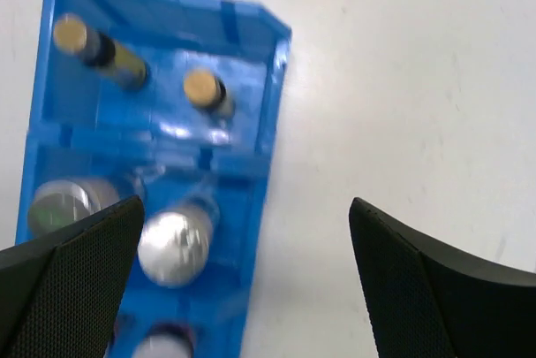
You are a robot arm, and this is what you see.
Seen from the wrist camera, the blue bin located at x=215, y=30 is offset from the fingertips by 1.7 inches left.
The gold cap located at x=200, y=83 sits 6.4 inches from the gripper's fingertips.
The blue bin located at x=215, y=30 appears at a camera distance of 14.9 inches.
